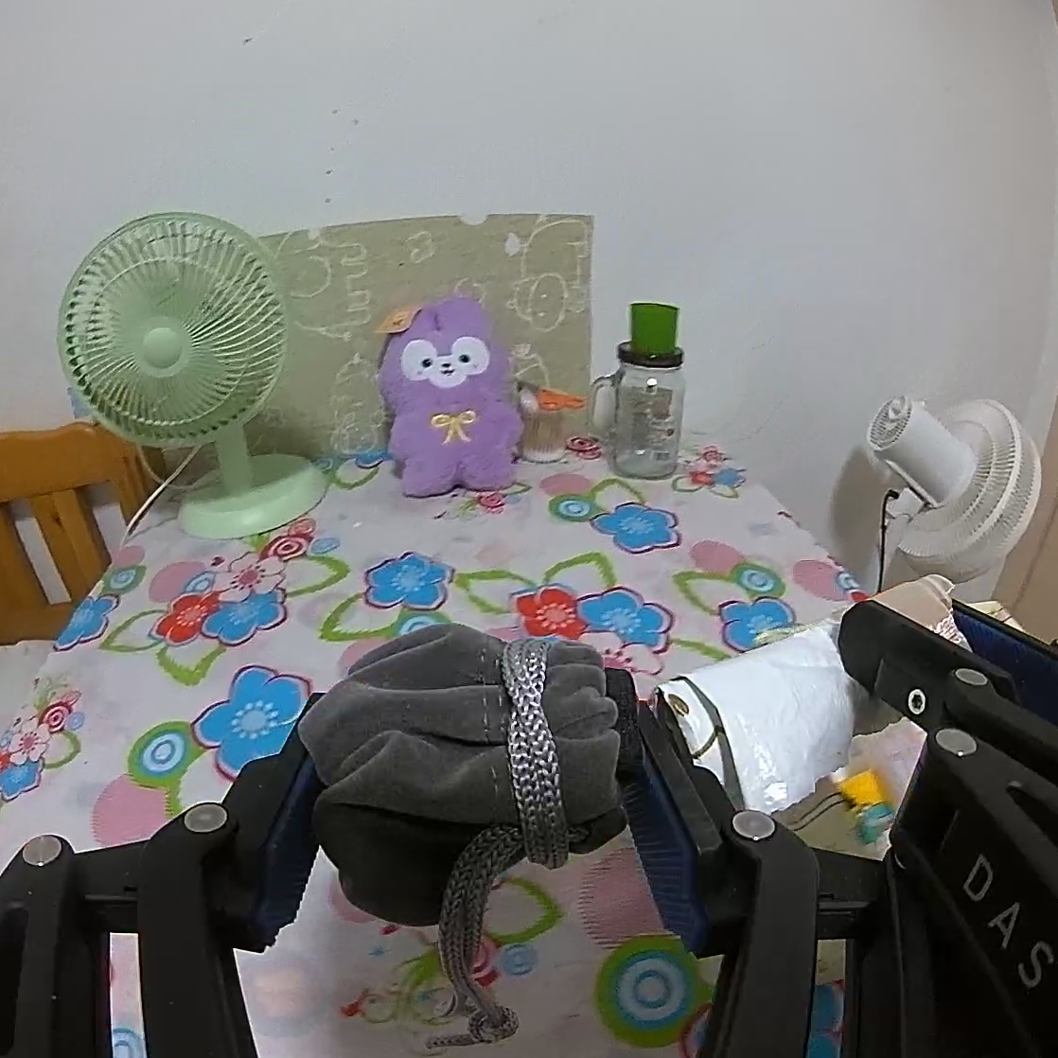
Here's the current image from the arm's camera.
<question>As seen in the photo, which lies farther from the camera: the dark grey drawstring pouch or the purple plush toy?</question>
<answer>From the camera's viewpoint, the farther of the dark grey drawstring pouch and the purple plush toy is the purple plush toy.</answer>
<question>Not the length, the width: how wide is the purple plush toy? Give it in millimetres.</question>
<answer>Width-wise, the purple plush toy comes in at 128 millimeters.</answer>
<question>Estimate how far the dark grey drawstring pouch at (466, 752) lies from the purple plush toy at (445, 376) in the physical scene. Give it in millimetres.</question>
<answer>The direct distance between the purple plush toy at (445, 376) and the dark grey drawstring pouch at (466, 752) works out to 532 millimeters.</answer>
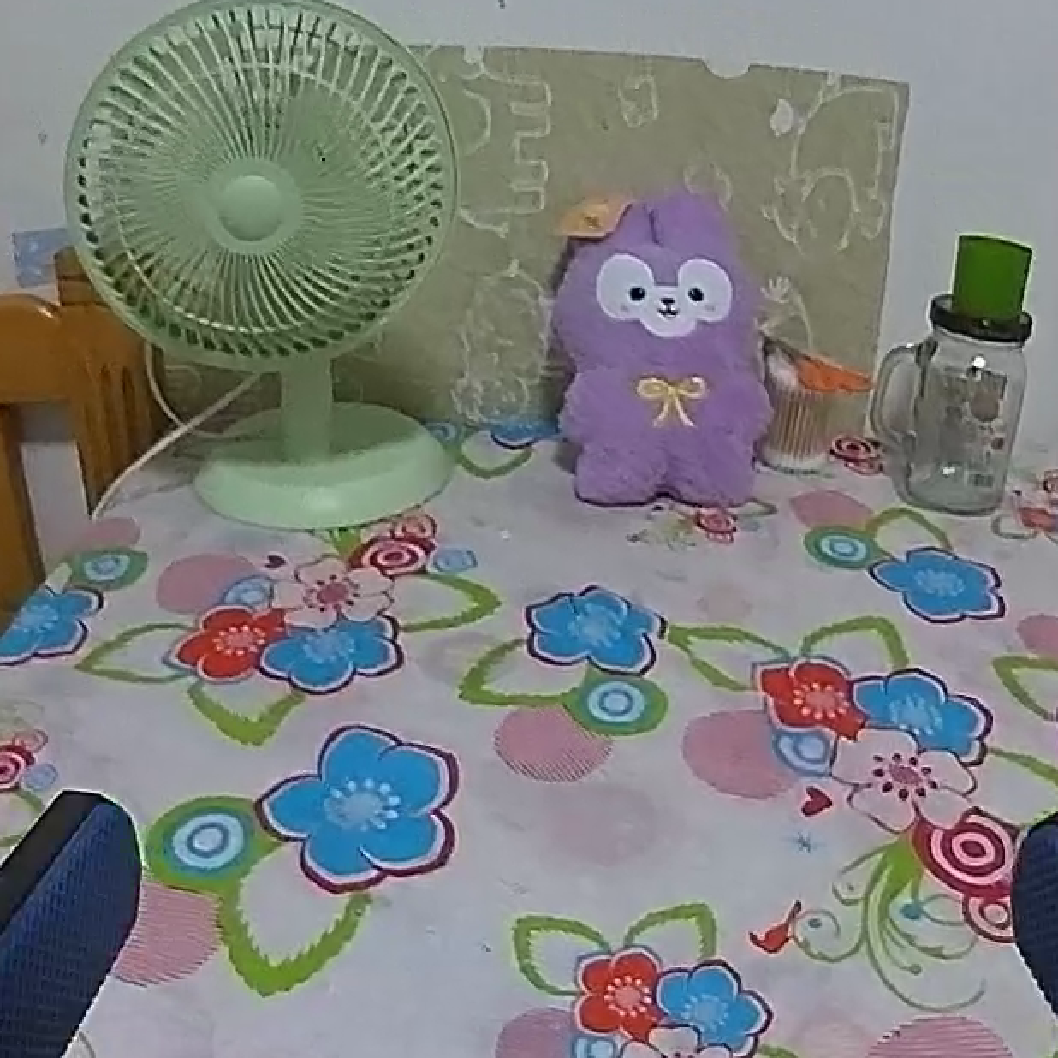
<question>As seen in the photo, which lies farther from the camera: the green lid or the green desk fan?</question>
<answer>From the camera's viewpoint, the farther of the green lid and the green desk fan is the green lid.</answer>
<question>Estimate how far the green desk fan at (259, 166) lies from the purple plush toy at (658, 305) in the physical scene. Give it in millimetres.</question>
<answer>The direct distance between the purple plush toy at (658, 305) and the green desk fan at (259, 166) works out to 285 millimeters.</answer>
